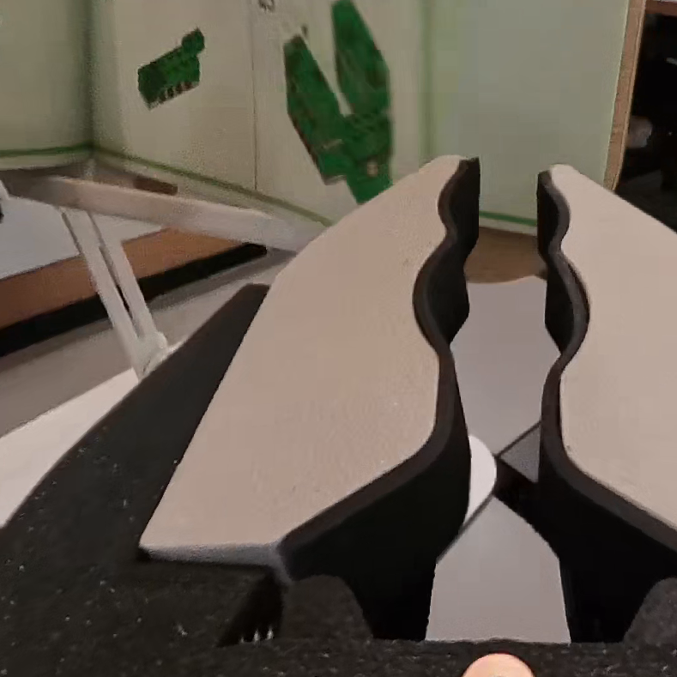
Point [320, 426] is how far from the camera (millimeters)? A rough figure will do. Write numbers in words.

Seventy-nine millimetres

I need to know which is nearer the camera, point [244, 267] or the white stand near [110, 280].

The white stand near [110, 280]

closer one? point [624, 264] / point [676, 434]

Point [676, 434]

